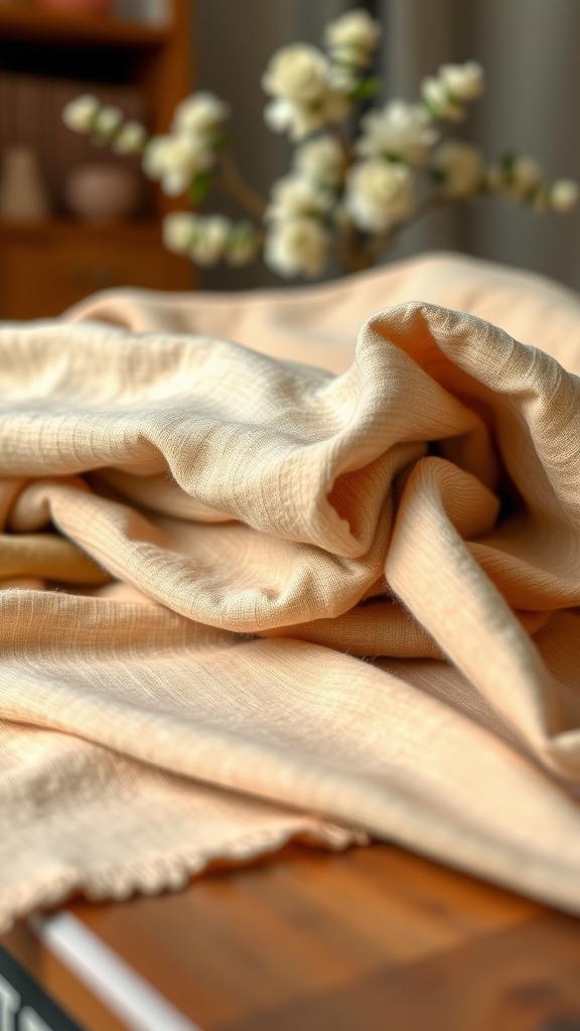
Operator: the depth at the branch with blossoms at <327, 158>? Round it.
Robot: around 4 ft
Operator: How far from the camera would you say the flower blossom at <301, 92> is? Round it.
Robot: around 4 ft
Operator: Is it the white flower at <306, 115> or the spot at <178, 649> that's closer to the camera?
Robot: the spot at <178, 649>
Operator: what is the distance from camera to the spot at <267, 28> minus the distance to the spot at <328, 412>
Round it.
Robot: around 3 ft
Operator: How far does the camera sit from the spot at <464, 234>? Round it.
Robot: around 5 ft
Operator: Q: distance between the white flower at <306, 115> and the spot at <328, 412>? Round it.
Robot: around 2 ft
